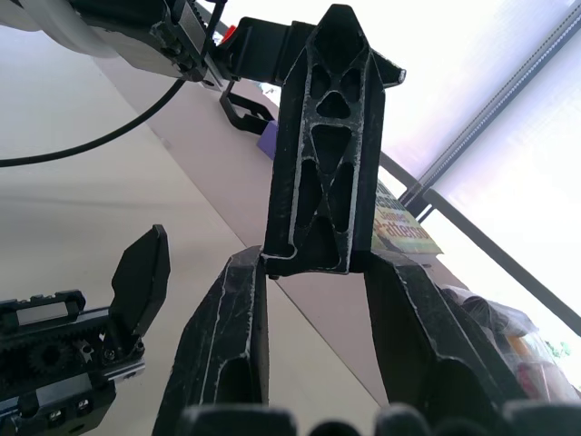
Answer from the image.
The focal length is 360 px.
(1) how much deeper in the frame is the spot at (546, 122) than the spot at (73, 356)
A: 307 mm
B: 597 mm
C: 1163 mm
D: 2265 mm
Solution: B
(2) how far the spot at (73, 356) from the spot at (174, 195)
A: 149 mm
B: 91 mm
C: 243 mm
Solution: C
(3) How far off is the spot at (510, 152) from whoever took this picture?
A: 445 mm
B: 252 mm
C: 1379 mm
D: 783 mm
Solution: D
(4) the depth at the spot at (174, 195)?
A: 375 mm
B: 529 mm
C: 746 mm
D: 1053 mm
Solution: A
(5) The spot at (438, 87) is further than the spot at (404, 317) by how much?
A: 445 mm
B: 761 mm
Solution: B
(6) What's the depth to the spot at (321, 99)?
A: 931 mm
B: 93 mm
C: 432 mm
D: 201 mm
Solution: B
